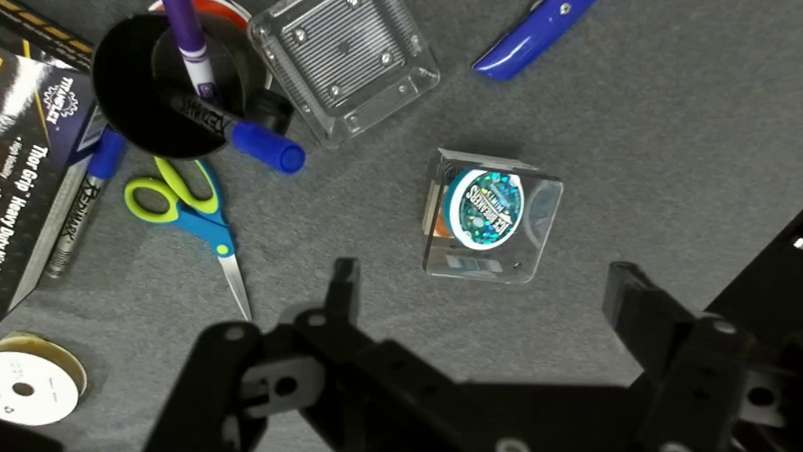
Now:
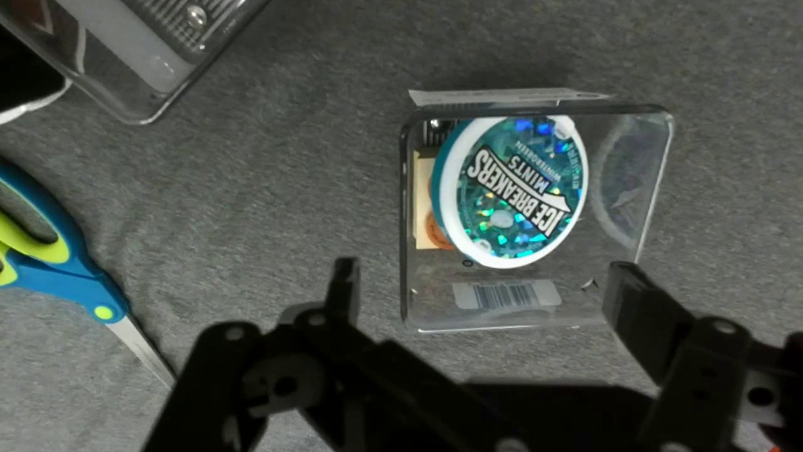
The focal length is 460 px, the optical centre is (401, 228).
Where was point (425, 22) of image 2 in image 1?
[451, 114]
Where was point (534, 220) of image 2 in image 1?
[494, 225]
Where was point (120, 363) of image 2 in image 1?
[214, 288]
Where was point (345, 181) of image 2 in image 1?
[389, 191]
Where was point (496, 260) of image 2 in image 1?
[473, 244]
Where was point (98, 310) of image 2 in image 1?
[219, 247]
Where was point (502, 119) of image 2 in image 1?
[485, 172]
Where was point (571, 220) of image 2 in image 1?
[512, 229]
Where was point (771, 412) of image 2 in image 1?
on the gripper
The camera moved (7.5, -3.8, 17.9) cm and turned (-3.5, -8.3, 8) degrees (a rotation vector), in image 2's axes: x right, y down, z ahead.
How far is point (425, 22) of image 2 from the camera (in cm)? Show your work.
Same point in image 1: (451, 114)
Lens distortion: small
Without the rotation = (451, 114) rotated by (3.5, 8.3, -8) degrees = (502, 70)
Disparity in x = 502 − 425 = 77 px
Pixels from centre = 502 − 401 = 101 px
Depth = (focal length × move right − pixels from centre × move ahead) ÷ disparity = (460 × 7.5 − 101 × 17.9) ÷ 77 = (3450 − 1807.9) ÷ 77 = 1642.1 ÷ 77 = 21.3 cm
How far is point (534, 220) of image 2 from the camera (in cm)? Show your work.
Same point in image 1: (494, 225)
Lens distortion: small
Without the rotation = (494, 225) rotated by (3.5, 8.3, -8) degrees = (563, 178)
Disparity in y = 178 − 220 = -42 px
Pixels from centre = 178 − 228 = -50 px
Depth = (focal length × move down − pixels from centre × move ahead) ÷ disparity = (460 × (-3.8) − (-50) × 17.9) ÷ (-42) = (-1748 − (-895)) ÷ (-42) = -853 ÷ (-42) = 20.3 cm
